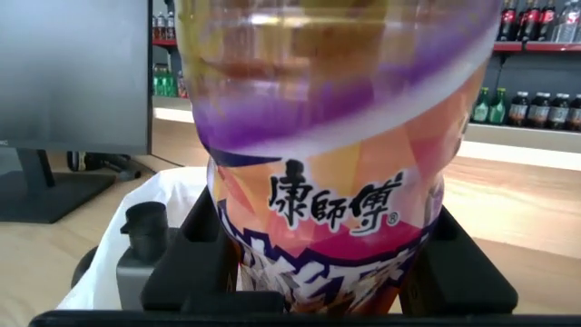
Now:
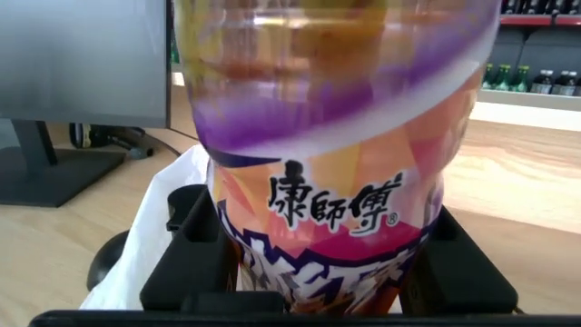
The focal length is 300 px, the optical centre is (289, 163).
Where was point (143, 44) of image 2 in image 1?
[129, 84]
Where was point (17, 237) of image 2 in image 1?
[16, 249]
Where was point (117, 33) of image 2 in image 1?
[107, 75]
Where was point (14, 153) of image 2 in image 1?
[17, 176]
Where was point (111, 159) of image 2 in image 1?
[102, 181]
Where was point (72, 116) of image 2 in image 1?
[68, 145]
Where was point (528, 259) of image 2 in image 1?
hidden
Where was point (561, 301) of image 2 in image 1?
hidden
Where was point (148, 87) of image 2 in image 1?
[132, 120]
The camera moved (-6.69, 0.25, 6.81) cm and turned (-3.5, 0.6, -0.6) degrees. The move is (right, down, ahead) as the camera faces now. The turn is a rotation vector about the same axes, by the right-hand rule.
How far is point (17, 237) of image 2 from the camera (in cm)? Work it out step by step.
In image 1: (16, 249)
Lens distortion: small
With the camera's turn undone = (16, 249) rotated by (3.5, -0.6, 0.6) degrees = (14, 227)
Disparity in y = 227 - 237 = -10 px
Pixels from centre = 227 - 163 = 64 px
Depth = (focal length × move down - pixels from centre × move ahead) / disparity = (300 × 0.25 - 64 × 6.81) / (-10) = (75 - 435.84) / (-10) = -360.84 / (-10) = 36.1 cm
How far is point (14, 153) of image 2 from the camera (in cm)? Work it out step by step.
In image 1: (17, 176)
Lens distortion: small
With the camera's turn undone = (17, 176) rotated by (3.5, -0.6, 0.6) degrees = (11, 155)
Disparity in x = 11 - 14 = -3 px, too small to triangulate
Depth ≈ 56.2 cm
